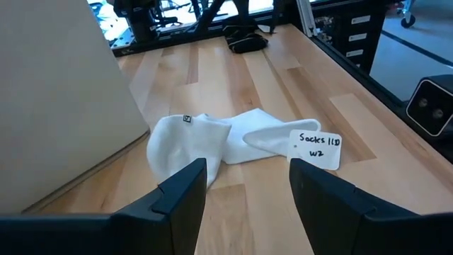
The left-right offset of the white paper tag seen at x=316, y=148 with respect to the end effector is 7.3 centimetres right.
To be level with the white paper tag seen at x=316, y=148, the gripper must still advance 10.4 centimetres.
